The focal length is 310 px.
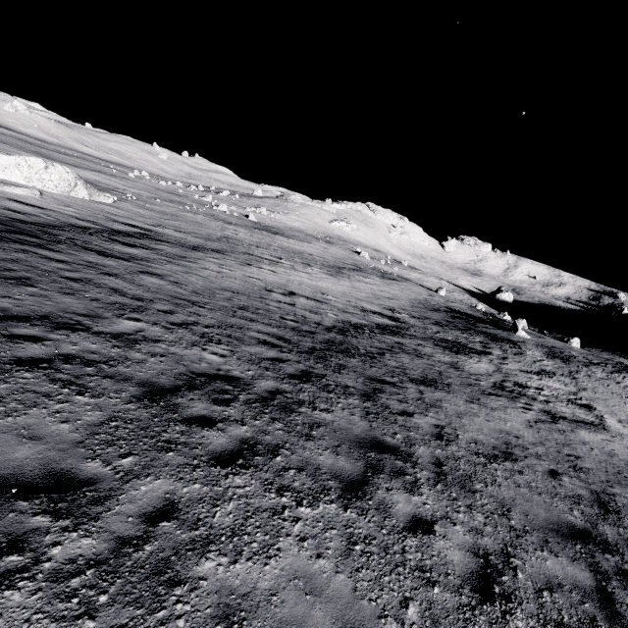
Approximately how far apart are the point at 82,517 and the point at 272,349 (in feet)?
23.3

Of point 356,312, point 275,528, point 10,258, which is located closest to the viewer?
point 275,528

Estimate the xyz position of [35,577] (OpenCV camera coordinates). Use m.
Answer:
(-2.54, 2.40, 2.87)

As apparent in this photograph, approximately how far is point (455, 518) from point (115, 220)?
26.7m

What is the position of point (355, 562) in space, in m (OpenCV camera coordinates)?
(0.54, 3.24, 4.09)

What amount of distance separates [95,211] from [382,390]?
25.3m

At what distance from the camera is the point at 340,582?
3777mm

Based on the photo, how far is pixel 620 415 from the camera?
1672cm

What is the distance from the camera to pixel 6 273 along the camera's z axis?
914cm

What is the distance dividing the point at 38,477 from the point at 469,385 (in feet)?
48.2

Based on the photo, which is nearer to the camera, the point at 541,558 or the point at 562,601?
the point at 562,601

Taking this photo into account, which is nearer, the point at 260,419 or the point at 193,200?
the point at 260,419

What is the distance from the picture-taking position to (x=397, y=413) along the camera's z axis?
29.3 feet

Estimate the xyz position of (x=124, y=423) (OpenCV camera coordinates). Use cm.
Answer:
(-307, 177, 508)

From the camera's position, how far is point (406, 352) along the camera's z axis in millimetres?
15703

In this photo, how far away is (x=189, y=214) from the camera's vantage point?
40531 millimetres

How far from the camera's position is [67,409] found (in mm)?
4945

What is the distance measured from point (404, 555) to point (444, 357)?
1415 cm

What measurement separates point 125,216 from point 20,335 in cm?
2363

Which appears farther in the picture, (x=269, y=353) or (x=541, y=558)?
(x=269, y=353)

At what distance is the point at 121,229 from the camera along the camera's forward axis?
2103 cm

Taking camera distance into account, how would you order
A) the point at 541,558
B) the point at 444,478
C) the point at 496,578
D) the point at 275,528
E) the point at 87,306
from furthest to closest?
the point at 87,306, the point at 444,478, the point at 541,558, the point at 496,578, the point at 275,528

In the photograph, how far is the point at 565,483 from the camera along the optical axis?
825cm
